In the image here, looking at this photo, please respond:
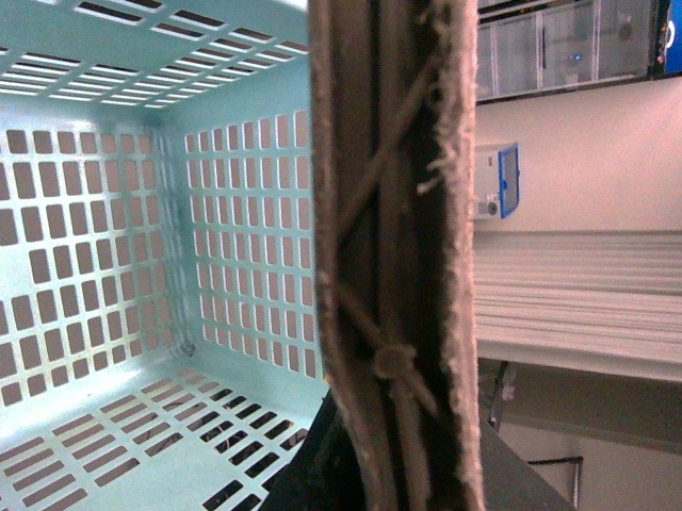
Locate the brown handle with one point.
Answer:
(394,212)

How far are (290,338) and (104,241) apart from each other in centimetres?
15.2

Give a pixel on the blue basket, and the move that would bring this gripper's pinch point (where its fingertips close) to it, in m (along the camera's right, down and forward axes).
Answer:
(129, 212), offset (-0.167, -0.058, 0.216)

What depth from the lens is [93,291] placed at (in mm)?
304

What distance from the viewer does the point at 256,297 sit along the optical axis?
0.32m

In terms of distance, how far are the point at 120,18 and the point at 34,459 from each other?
26.3cm

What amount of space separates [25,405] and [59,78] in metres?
0.21

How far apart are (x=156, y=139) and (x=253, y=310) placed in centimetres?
15.0

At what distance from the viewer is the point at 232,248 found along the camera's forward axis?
1.062ft

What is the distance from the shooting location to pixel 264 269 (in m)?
0.31

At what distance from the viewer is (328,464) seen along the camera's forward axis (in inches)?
2.77

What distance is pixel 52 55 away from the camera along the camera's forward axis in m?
0.20

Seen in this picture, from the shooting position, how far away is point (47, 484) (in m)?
0.25

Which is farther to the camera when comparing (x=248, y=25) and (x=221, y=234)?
(x=221, y=234)

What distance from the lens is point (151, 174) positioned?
326 millimetres

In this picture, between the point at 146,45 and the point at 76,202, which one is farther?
the point at 76,202

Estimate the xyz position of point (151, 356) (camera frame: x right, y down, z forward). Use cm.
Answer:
(-15.5, 7.9, 34.8)

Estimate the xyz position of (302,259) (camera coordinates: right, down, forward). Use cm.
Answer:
(-2.6, -0.1, 29.3)
